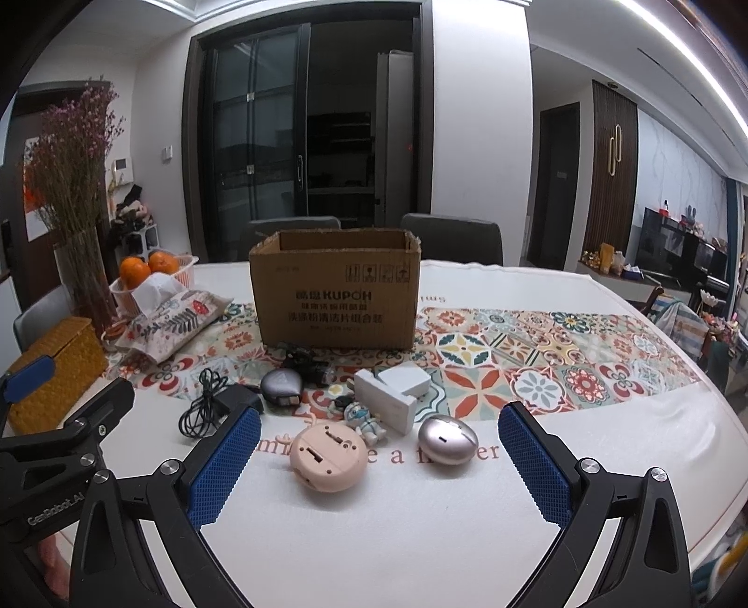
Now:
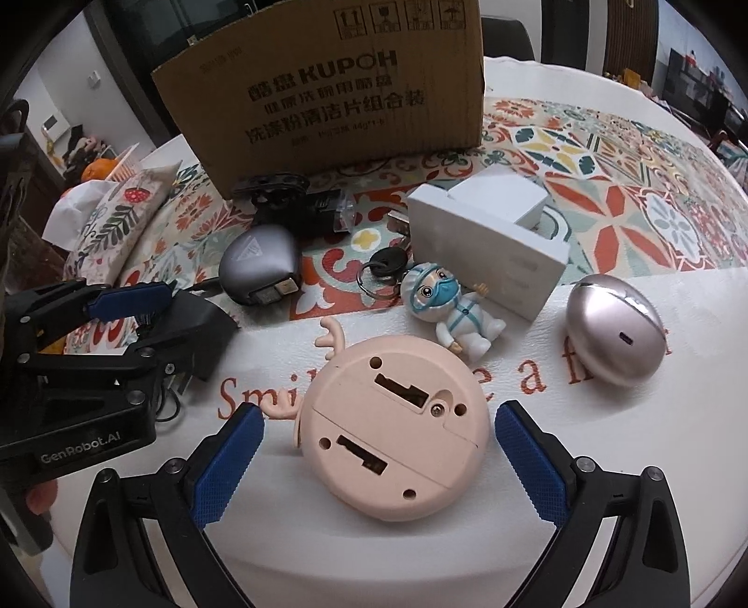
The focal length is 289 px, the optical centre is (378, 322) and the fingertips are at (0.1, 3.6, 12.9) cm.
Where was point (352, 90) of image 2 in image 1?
[346, 309]
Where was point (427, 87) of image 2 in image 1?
[384, 314]
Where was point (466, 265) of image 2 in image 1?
[373, 406]
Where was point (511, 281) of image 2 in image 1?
[391, 414]
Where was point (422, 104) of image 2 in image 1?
[381, 323]
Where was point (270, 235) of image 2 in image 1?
[291, 375]
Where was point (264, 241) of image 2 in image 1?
[287, 376]
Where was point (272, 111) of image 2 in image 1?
[304, 307]
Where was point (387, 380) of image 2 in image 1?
[329, 433]
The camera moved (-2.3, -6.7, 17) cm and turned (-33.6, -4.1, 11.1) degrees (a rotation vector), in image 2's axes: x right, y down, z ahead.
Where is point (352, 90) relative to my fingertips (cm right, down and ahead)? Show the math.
Same point in image 1: (346, 309)
Lens distortion: too large to triangulate
Depth: about 14.2 cm
Right of the camera: about -1.7 cm
Down from the camera: about -15.1 cm
Offset = (right, down, depth) - fingertips = (-1.7, -15.1, 14.2) - (0.1, 3.6, 12.9) = (-1.8, -18.7, 1.3) cm
If I closed now, would that point be between the fingertips? no
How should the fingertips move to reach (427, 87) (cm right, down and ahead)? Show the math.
Same point in image 1: (384, 314)
Lens distortion: too large to triangulate
Depth: about 14.1 cm
Right of the camera: about 3.2 cm
Down from the camera: about -15.4 cm
Offset = (right, down, depth) - fingertips = (3.2, -15.4, 14.1) - (0.1, 3.6, 12.9) = (3.1, -19.0, 1.2) cm
If I closed now, would that point be between the fingertips? no
